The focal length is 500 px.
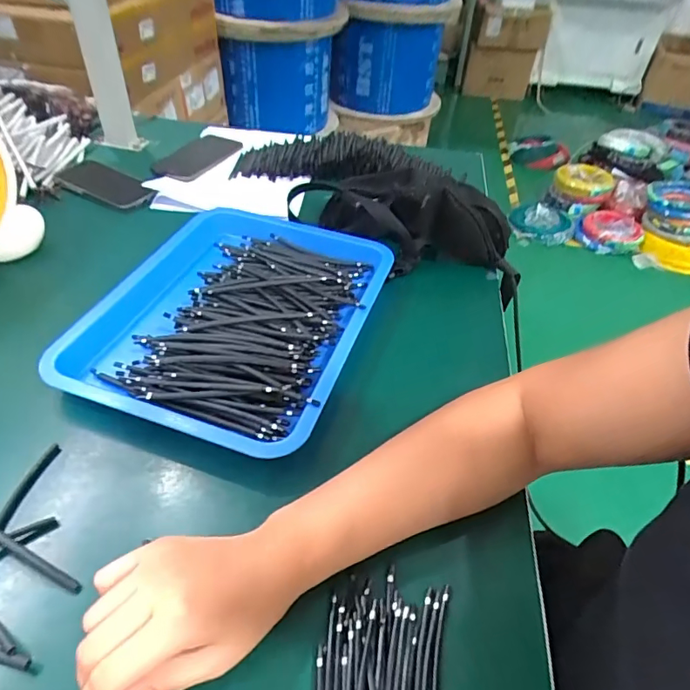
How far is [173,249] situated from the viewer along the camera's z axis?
61.1 cm

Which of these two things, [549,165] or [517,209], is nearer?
[517,209]

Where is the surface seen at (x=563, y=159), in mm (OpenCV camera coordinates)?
(1143, -969, 2593)

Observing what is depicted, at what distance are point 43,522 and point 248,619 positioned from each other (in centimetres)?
19.4

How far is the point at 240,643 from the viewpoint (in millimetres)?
292

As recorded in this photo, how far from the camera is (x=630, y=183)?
89.54 inches

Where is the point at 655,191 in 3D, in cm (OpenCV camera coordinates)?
(130.8, -64.8, 208.6)

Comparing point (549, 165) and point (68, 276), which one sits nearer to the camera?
point (68, 276)

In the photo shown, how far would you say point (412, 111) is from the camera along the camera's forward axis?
2612 millimetres

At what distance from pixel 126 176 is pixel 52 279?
207mm

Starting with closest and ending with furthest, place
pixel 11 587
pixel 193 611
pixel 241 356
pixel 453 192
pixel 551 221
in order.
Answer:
pixel 193 611 → pixel 11 587 → pixel 241 356 → pixel 453 192 → pixel 551 221

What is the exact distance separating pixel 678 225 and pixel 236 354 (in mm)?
2149

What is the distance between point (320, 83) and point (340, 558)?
6.857 ft

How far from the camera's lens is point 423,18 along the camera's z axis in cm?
212.9

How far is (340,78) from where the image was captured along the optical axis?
2119 millimetres

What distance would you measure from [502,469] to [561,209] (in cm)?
204.5

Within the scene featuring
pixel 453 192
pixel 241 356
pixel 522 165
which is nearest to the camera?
pixel 241 356

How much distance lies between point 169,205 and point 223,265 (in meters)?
0.174

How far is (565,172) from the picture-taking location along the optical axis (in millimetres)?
2146

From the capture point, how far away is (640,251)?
2.017 metres

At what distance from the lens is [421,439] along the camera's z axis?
1.264ft

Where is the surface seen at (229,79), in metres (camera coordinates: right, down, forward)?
(-0.411, -0.945, 1.764)

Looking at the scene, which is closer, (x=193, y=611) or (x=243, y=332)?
(x=193, y=611)
